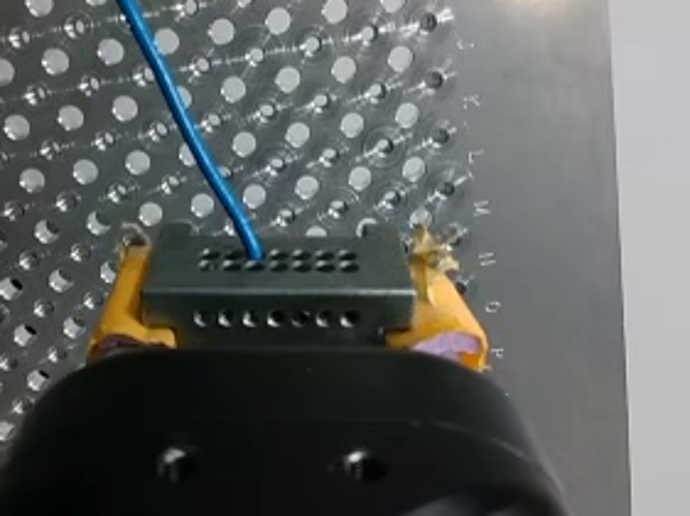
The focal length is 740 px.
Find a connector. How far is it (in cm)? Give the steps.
Position in the image: (273, 305)
Edges: (143, 285), (413, 288)
Apparent span = √((413 - 143)² + (288 - 285)²) = 270 px
True span ≈ 4.5 cm
Depth = focal length · true span / apparent span = 740 · 4.5 / 270 = 12.3 cm
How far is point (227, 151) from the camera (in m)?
0.276
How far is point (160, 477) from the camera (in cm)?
7.6
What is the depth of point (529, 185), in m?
0.279
